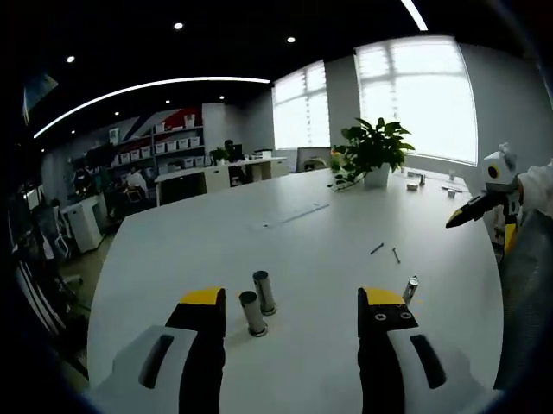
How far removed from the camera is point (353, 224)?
46.5 centimetres

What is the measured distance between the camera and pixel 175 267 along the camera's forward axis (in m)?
0.31

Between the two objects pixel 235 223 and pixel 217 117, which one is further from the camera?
pixel 217 117

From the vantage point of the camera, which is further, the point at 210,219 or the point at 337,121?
the point at 337,121

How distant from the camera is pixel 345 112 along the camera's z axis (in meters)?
2.52

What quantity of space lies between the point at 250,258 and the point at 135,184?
4.11m

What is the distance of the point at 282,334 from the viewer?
0.19m

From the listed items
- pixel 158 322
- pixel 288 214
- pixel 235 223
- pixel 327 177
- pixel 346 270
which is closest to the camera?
pixel 158 322

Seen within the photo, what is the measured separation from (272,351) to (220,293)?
0.429 feet

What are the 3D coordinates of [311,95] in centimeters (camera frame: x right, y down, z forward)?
(44.9, -225.0, 304.5)

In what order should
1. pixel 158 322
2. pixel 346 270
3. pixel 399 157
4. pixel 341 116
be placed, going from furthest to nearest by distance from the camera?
1. pixel 341 116
2. pixel 399 157
3. pixel 346 270
4. pixel 158 322

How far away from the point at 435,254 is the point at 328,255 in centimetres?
24.2

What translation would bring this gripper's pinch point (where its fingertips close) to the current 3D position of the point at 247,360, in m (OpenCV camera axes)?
(-0.049, 0.109, 0.033)

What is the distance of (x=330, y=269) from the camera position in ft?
0.99

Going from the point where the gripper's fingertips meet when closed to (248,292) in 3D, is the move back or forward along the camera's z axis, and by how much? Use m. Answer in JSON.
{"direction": "forward", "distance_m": 0.062}

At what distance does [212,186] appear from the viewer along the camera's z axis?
2666 mm

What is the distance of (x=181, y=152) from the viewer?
4.16 m

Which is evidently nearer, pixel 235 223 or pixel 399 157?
pixel 235 223

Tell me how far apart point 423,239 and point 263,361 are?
0.42 meters

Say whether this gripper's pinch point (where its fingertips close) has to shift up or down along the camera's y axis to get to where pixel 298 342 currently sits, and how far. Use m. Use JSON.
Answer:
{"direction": "down", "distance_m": 0.096}

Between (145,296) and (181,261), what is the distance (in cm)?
11.9

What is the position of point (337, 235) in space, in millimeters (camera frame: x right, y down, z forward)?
(115, 60, 418)

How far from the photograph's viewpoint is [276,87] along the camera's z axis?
146.34 inches

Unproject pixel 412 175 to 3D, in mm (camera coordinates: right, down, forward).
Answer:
(946, -266, 1145)

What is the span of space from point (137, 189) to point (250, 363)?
424.3 centimetres

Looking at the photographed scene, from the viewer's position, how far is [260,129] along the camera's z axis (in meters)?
4.60

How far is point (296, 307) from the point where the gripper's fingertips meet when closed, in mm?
137
